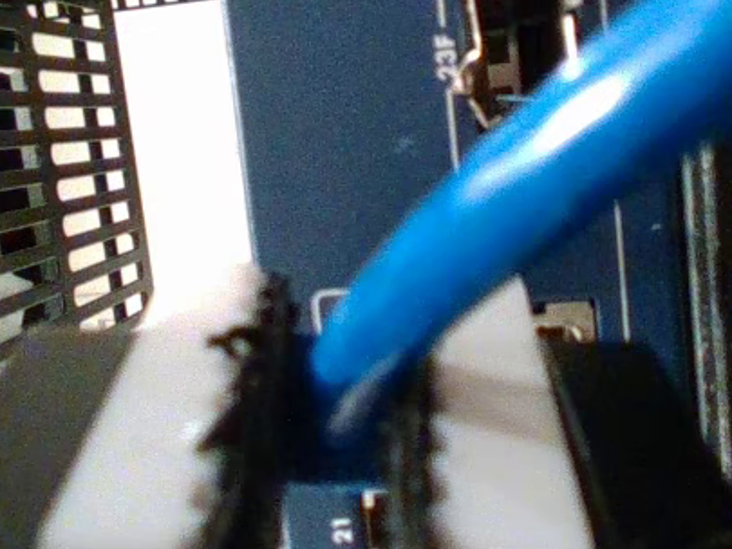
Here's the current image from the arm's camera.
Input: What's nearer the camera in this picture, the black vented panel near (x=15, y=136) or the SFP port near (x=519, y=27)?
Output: Between the SFP port near (x=519, y=27) and the black vented panel near (x=15, y=136), the nearer to the camera turns out to be the SFP port.
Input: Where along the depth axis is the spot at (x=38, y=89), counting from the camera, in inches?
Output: The spot at (x=38, y=89) is at a depth of 17.4in.
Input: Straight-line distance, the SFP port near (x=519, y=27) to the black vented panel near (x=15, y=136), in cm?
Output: Measured point to point, the SFP port near (x=519, y=27) and the black vented panel near (x=15, y=136) are 33.8cm apart.
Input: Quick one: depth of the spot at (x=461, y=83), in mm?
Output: The camera sees the spot at (x=461, y=83) at a depth of 116mm.
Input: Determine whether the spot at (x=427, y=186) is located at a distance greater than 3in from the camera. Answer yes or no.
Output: yes
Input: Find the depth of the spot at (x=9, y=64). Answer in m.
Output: The distance between the lens and the spot at (x=9, y=64) is 0.418m.
